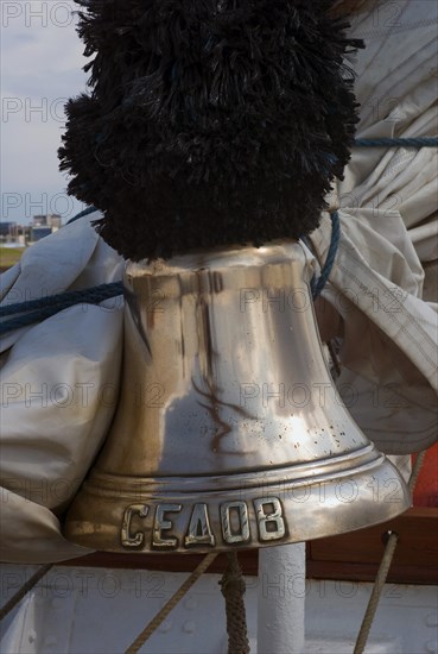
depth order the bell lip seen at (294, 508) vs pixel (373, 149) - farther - pixel (373, 149)
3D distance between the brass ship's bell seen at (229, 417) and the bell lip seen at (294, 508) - 0.13 meters
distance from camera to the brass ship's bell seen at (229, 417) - 1.81 meters
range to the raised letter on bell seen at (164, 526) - 1.75 meters
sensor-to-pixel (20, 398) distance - 1.81 meters
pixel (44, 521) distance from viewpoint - 1.83 meters
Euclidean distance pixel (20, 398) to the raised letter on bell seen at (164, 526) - 0.22 meters
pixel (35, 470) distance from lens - 1.81 meters
